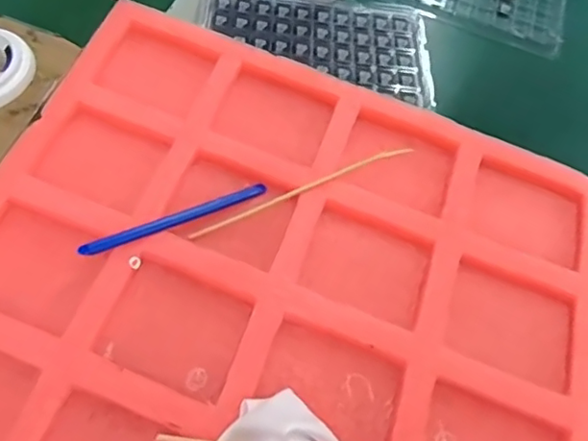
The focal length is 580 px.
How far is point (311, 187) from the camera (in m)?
0.33
